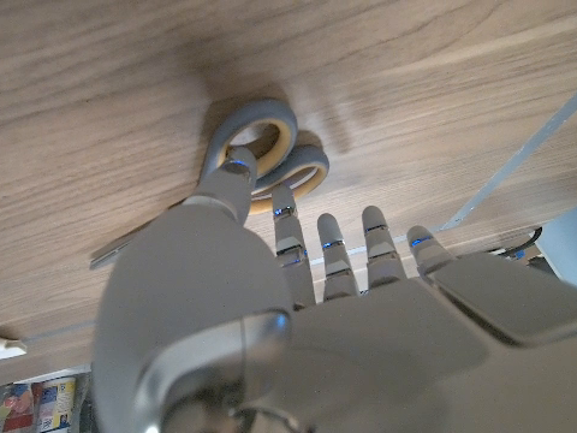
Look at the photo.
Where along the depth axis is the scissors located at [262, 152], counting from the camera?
about 16.4 centimeters
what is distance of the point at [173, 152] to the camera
about 14.6 centimeters
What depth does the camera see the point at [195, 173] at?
about 16.4 centimeters
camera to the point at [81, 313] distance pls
about 30.6 centimeters
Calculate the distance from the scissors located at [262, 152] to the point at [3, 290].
about 26.7 centimeters
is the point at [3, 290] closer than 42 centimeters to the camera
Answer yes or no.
yes
